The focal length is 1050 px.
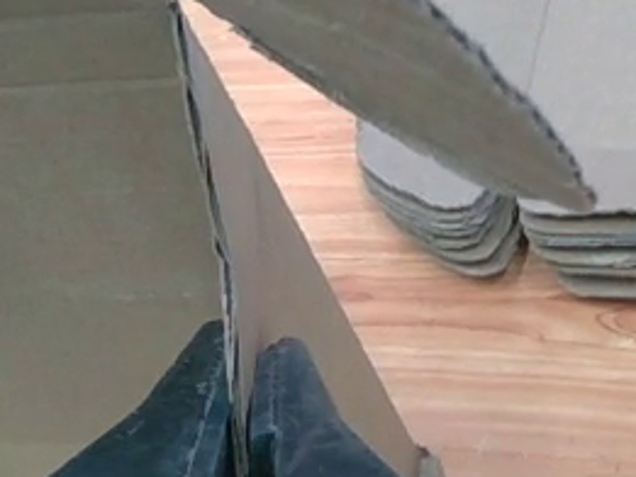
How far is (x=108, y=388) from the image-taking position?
233 mm

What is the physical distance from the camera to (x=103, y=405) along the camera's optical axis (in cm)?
24.3

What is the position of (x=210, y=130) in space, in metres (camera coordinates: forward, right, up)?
(0.130, -0.013, 0.014)

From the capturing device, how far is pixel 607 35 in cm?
39.9

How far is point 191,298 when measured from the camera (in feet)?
0.62

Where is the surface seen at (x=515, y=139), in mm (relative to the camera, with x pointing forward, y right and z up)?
(107, 20, 10)

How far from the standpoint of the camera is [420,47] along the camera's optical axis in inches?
3.91

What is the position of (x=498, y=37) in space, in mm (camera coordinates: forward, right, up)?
(409, 70, 79)

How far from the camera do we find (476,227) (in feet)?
1.14

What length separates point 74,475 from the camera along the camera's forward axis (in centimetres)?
9.2

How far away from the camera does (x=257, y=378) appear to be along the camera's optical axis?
0.400 feet

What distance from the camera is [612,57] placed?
0.39 metres

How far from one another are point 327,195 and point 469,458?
0.12 metres
